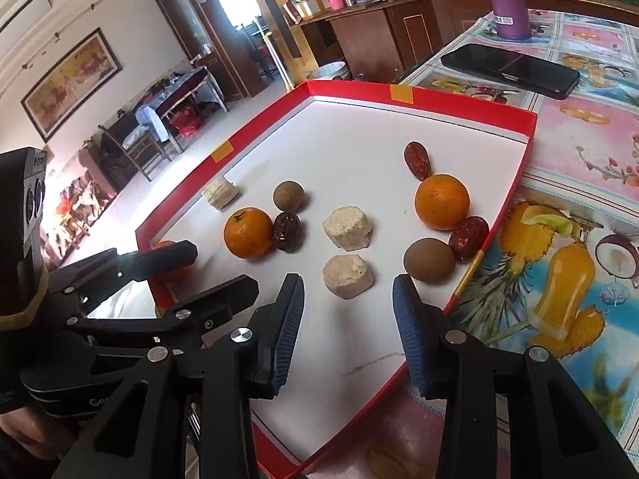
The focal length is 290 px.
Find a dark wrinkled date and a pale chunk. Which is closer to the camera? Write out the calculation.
Dark wrinkled date: pixel (288, 229), depth: about 17.9 cm
Pale chunk: pixel (348, 276), depth: about 14.7 cm
Comparison: 14.7 < 17.9
Closer: pale chunk
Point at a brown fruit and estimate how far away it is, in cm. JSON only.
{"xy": [469, 234], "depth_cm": 13.6}
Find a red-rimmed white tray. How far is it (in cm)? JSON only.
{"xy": [332, 137], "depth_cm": 26.5}
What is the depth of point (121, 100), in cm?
334.1
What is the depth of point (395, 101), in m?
0.26
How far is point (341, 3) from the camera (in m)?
1.41
